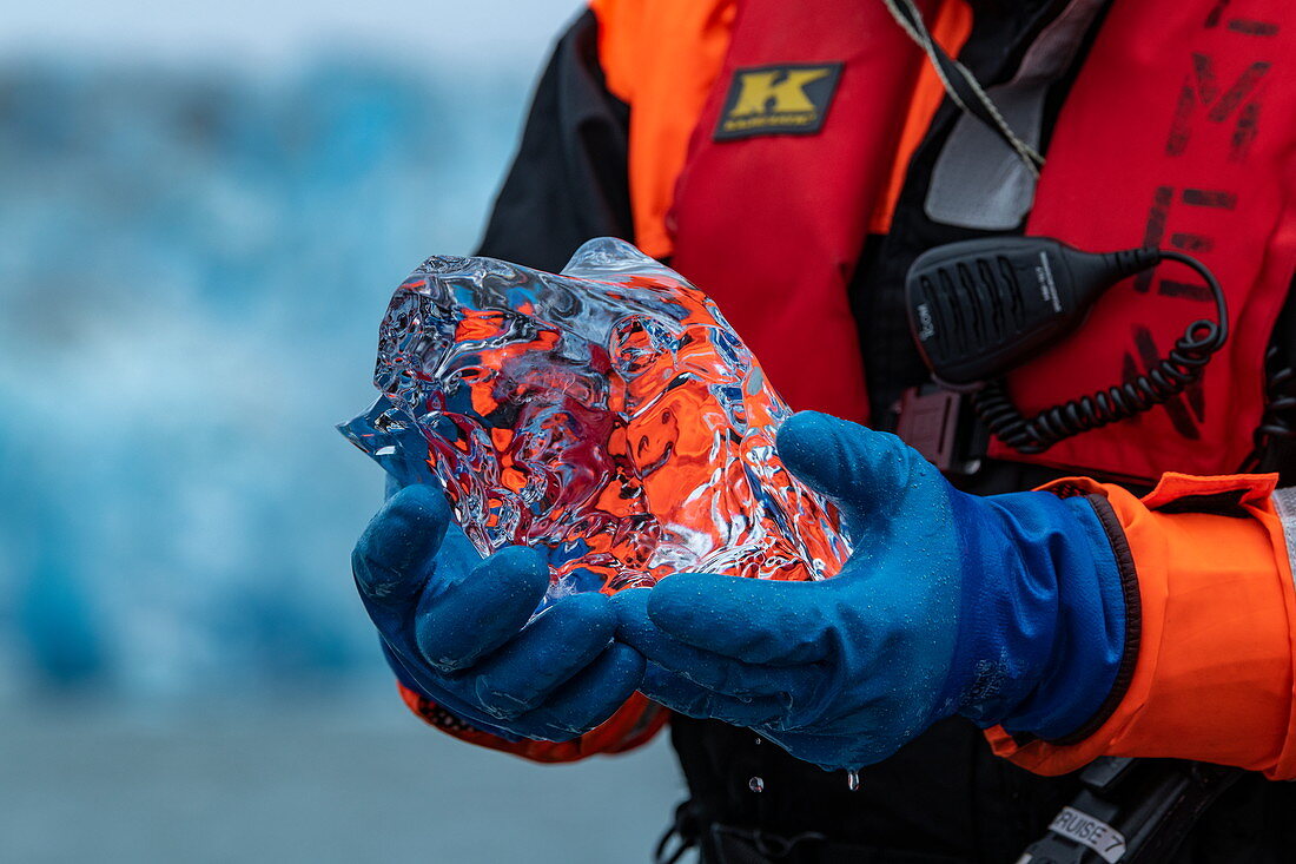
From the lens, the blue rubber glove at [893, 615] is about 70.7 cm away.
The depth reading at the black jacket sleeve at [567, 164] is 99.2 cm.
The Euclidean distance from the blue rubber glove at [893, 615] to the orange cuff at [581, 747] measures 27.0 cm.
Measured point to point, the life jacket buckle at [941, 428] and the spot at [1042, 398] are 4.8 cm apart.
